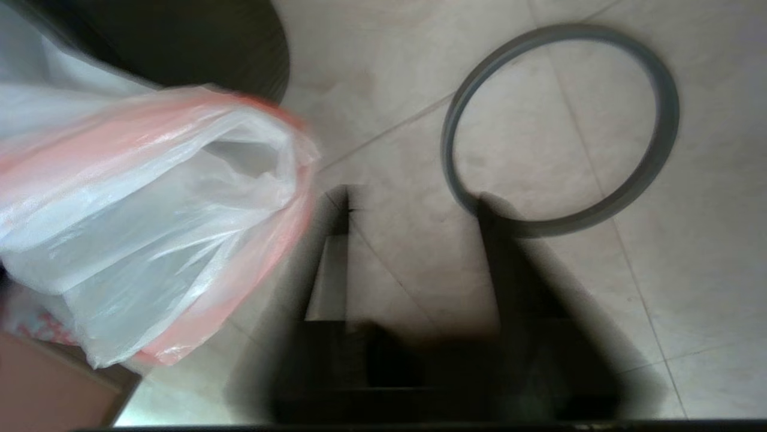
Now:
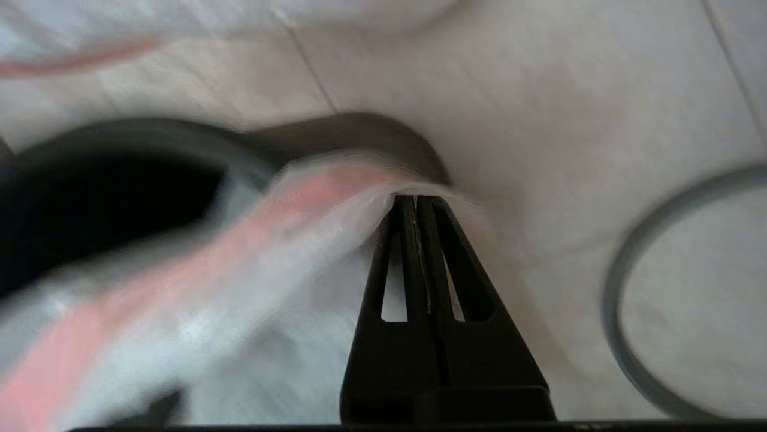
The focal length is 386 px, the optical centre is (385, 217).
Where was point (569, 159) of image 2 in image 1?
[403, 42]
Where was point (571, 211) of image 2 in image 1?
[411, 86]
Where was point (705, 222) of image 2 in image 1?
[501, 83]
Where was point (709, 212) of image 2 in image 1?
[503, 75]
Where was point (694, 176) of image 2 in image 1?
[491, 47]
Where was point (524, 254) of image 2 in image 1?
[380, 128]
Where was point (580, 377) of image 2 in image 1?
[434, 216]
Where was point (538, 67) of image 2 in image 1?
out of view
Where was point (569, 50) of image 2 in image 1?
out of view
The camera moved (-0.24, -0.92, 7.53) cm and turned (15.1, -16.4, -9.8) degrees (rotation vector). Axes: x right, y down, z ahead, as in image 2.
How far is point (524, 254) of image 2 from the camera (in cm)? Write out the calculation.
Same point in image 1: (380, 128)
Lens distortion: small
With the camera's turn undone = (380, 128) rotated by (-15.1, 16.4, 9.8) degrees = (499, 240)
Disparity in x = 499 - 524 = -25 px
Pixels from centre = 499 - 385 = 114 px
Depth = (focal length * move right - pixels from centre * move ahead) / disparity = (386 * (-0.24) - 114 * 7.53) / (-25) = (-92.64 - 858.42) / (-25) = -951.06 / (-25) = 38.0 cm
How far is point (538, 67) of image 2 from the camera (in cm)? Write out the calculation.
Same point in image 1: out of view, so can't triangulate
Depth ≈ 31.0 cm
